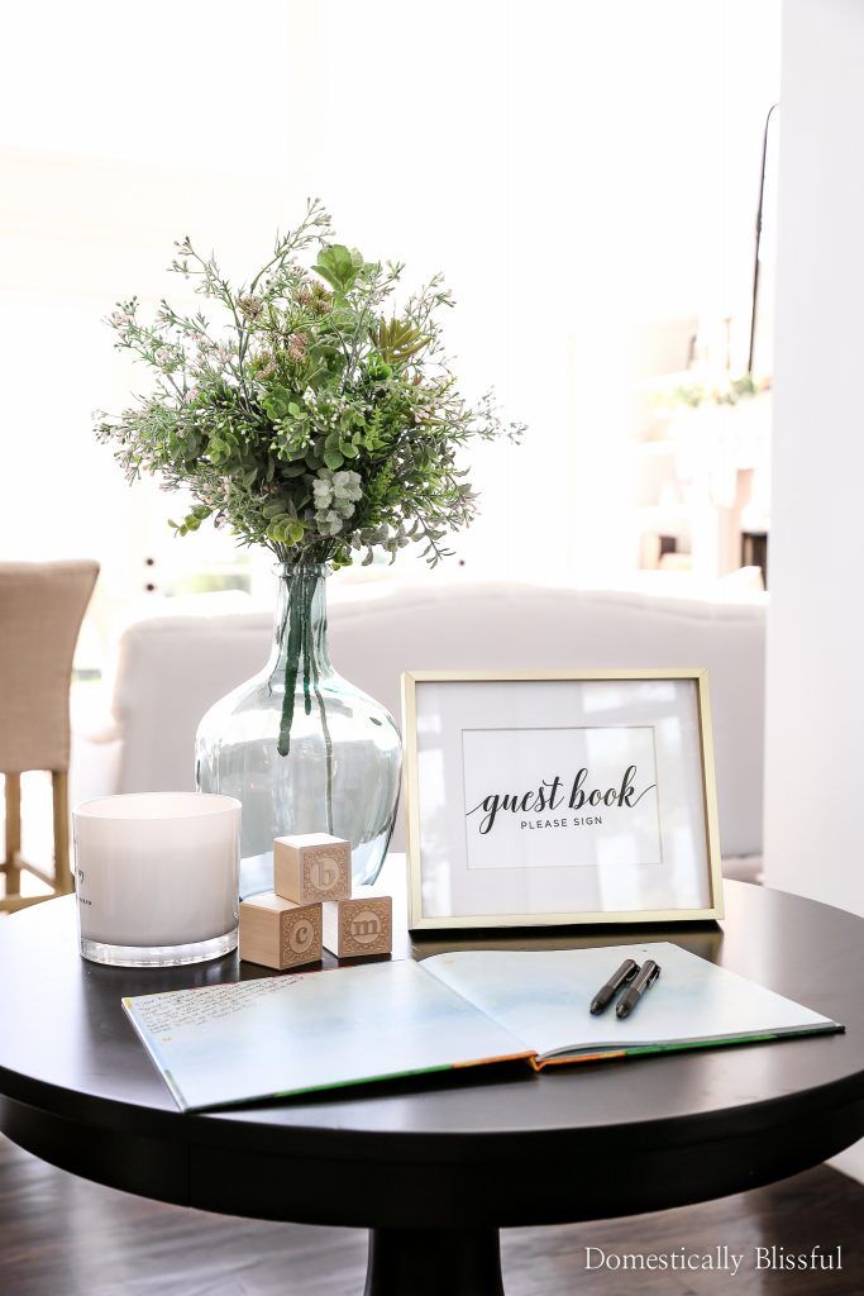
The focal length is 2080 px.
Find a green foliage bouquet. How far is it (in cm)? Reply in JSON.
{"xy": [306, 417], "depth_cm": 170.6}
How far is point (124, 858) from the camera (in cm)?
160.2
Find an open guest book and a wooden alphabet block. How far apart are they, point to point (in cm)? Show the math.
Open guest book: at (444, 1021), depth ≈ 148.3 cm
Wooden alphabet block: at (278, 932), depth ≈ 162.9 cm
Gap in the image plane ≈ 13.6 cm
Depth gap = 162.9 − 148.3 = 14.6 cm
Distance = √(gap in the image plane² + depth gap²) = √(13.6² + 14.6²) = 20.0 cm
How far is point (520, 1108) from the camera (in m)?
1.36
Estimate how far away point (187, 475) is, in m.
1.83
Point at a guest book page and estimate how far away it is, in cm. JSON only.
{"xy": [314, 1034], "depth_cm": 145.4}
